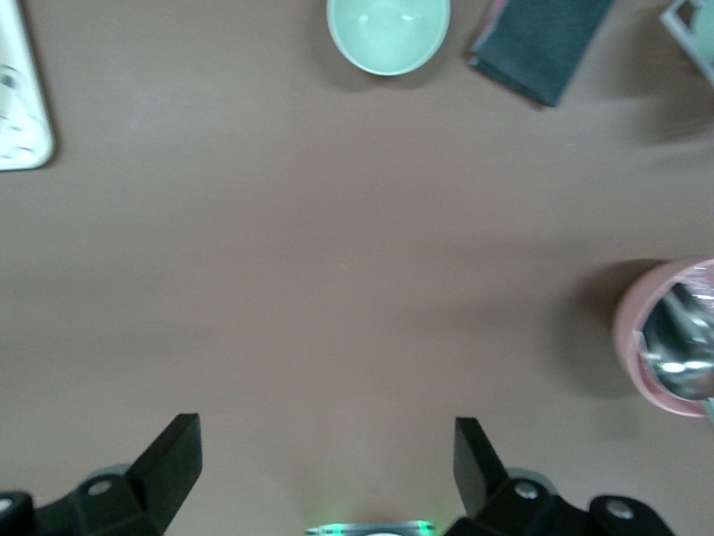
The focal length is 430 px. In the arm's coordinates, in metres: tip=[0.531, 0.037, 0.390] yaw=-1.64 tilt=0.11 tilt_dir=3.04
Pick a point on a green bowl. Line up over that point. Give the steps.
Green bowl: at (387, 38)
Where the gripper would land: (349, 245)
Gap right in the image ≈ 0.046 m
Gap up in the image ≈ 0.237 m
Image right, in the arm's axes = (cos(yaw), sin(yaw)) = (cos(-1.64), sin(-1.64)) = (-0.069, -0.998)
Image up, in the arm's axes = (-sin(yaw), cos(yaw)) = (0.998, -0.069)
Move = gap right × image right + gap up × image up = 0.046 × (-0.069, -0.998) + 0.237 × (0.998, -0.069) = (0.233, -0.062) m
Target = tip + move = (0.531, 0.037) + (0.233, -0.062) = (0.764, -0.025) m
Distance to move = √(0.233² + (-0.062)²) = 0.241 m
Lined up to begin with (within 0.02 m)? 0.241 ≥ 0.02, so no
